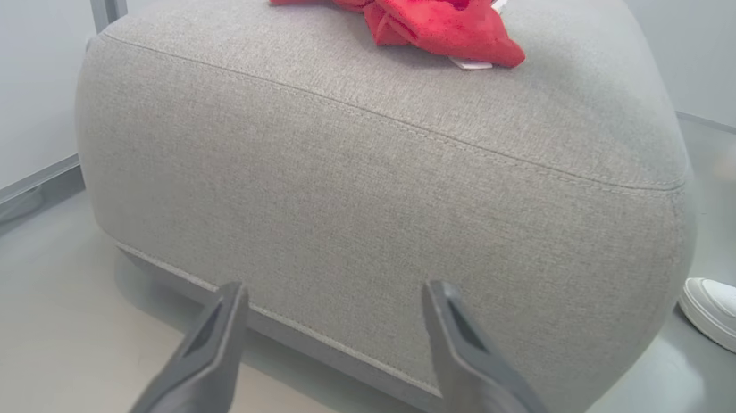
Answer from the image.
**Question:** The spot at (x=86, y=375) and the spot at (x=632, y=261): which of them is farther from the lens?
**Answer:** The spot at (x=86, y=375) is further.

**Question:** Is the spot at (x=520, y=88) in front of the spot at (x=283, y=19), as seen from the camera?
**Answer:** yes

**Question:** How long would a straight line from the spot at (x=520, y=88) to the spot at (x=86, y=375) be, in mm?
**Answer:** I get 509 mm.

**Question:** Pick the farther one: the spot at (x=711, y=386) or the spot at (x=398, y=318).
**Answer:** I'd go with the spot at (x=711, y=386).

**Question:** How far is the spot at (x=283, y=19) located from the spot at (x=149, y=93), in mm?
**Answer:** They're about 128 mm apart.

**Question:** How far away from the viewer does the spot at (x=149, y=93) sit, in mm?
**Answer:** Roughly 357 mm from the viewpoint.

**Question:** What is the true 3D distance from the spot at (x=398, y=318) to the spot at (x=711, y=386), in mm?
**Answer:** The distance is about 522 mm.

